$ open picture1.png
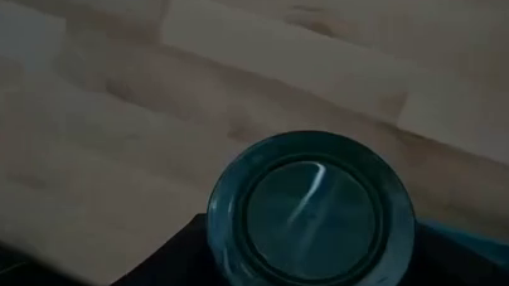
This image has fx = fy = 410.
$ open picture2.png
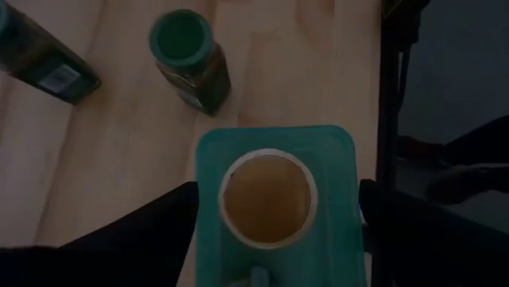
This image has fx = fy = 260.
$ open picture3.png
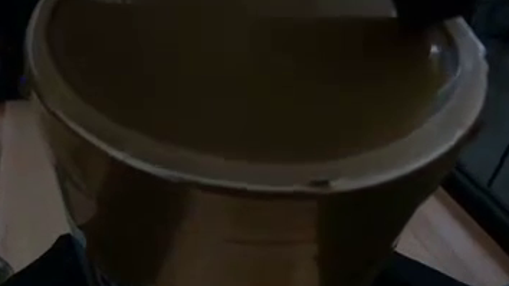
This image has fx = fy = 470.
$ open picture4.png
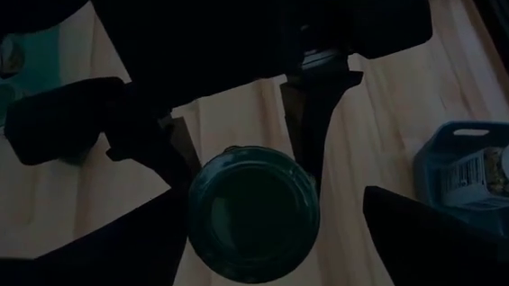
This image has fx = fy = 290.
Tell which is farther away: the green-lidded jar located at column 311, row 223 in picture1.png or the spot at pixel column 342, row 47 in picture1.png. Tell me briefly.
Probably the spot at pixel column 342, row 47 in picture1.png.

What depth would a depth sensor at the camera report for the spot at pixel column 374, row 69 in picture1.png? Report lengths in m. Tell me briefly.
Around 0.29 metres.

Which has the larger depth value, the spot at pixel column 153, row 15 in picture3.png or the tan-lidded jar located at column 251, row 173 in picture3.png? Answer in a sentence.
The spot at pixel column 153, row 15 in picture3.png sits farther back.

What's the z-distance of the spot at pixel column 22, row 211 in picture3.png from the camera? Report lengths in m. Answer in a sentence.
I'd say 0.33 metres.

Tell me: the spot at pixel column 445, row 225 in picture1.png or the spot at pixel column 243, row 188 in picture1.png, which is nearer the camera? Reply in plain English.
Going with the spot at pixel column 243, row 188 in picture1.png.

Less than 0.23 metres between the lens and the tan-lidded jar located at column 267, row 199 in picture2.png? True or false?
true

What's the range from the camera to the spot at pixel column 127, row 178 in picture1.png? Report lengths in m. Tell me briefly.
0.33 metres, roughly.

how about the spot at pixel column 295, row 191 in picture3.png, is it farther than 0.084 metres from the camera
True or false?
false

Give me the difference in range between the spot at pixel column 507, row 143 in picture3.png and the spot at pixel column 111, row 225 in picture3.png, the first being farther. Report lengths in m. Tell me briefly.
2.24 metres, approximately.

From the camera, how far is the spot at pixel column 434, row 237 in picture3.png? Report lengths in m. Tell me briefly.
Looks like 0.40 metres.

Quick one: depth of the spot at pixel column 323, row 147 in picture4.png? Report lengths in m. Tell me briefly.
0.16 metres.

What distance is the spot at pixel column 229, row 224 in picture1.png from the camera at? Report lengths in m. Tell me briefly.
Estimated at 0.08 metres.

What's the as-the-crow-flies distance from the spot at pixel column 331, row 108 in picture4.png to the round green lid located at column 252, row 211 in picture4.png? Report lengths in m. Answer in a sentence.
The distance is about 0.07 metres.

